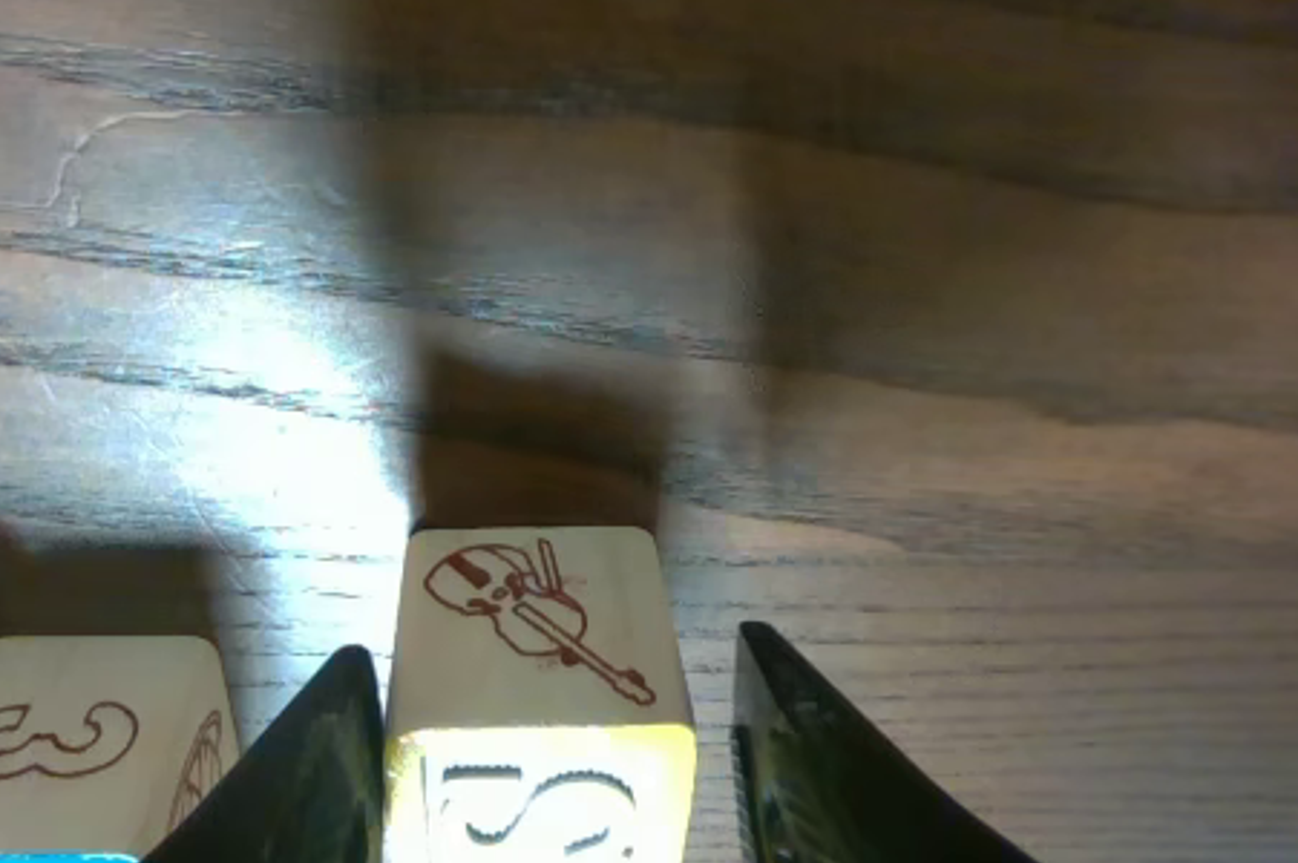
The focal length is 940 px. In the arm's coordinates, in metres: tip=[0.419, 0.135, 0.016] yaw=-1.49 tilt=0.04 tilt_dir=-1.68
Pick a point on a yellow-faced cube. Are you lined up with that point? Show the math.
Yellow-faced cube: at (536, 691)
Spot straight below the gripper: (530, 715)
Error right in the image ≈ 0.001 m
Error up in the image ≈ 0.007 m
Image right, in the arm's axes = (cos(yaw), sin(yaw)) = (cos(-1.49), sin(-1.49)) = (0.081, -0.997)
Image up, in the arm's axes = (-sin(yaw), cos(yaw)) = (0.997, 0.081)
Move = error right · image right + error up · image up = 0.001 · (0.081, -0.997) + 0.007 · (0.997, 0.081) = (0.007, 0.000) m
Target = tip + move = (0.419, 0.135) + (0.007, 0.000) = (0.426, 0.135) m
Distance to move = √(0.007² + 0.000²) = 0.007 m
Lined up (within 0.02 m)? 0.007 < 0.02, so yes
